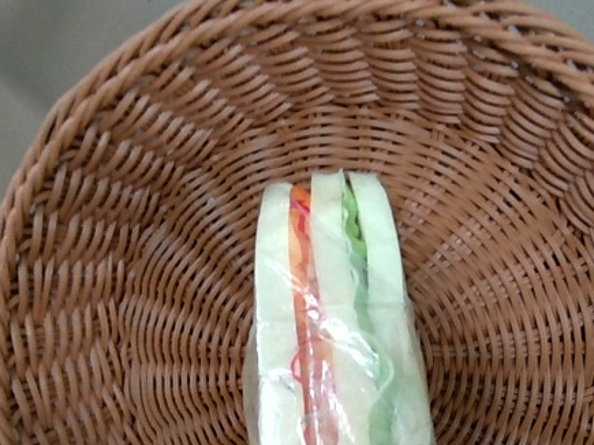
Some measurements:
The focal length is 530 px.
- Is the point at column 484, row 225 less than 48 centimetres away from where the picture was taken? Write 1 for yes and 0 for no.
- 1
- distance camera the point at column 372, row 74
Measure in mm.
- about 213 millimetres
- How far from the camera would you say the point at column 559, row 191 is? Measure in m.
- about 0.203 metres
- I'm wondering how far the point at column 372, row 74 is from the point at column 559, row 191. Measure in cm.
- about 8.8 centimetres
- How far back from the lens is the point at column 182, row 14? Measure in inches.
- about 8.0 inches
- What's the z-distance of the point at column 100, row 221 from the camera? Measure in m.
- about 0.240 metres
